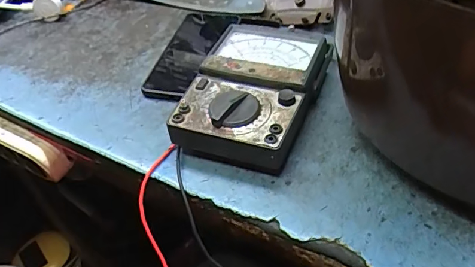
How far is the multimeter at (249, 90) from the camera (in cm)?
42.6
